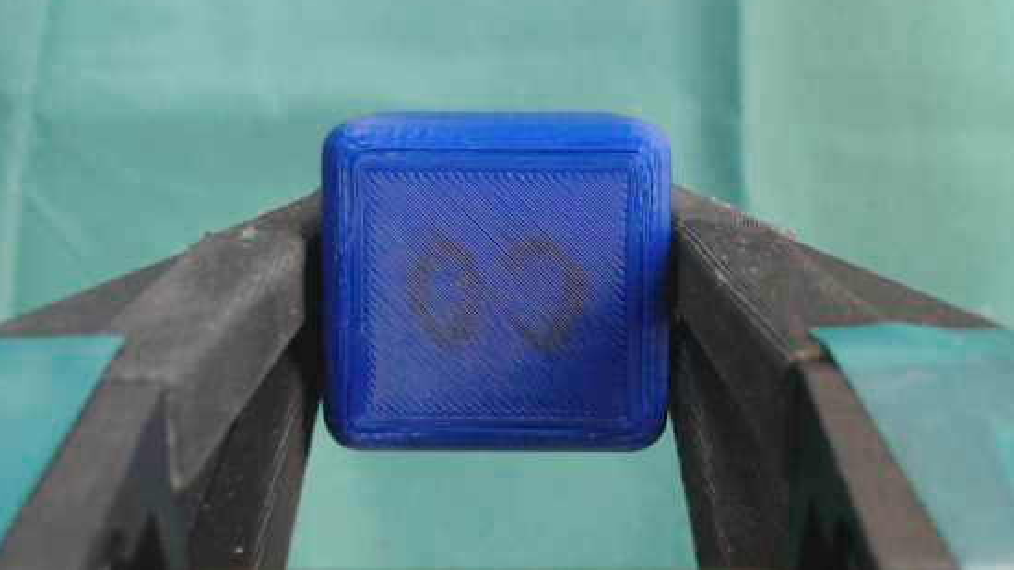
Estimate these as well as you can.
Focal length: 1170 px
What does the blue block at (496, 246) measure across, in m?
0.04 m.

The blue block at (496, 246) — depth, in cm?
14 cm.

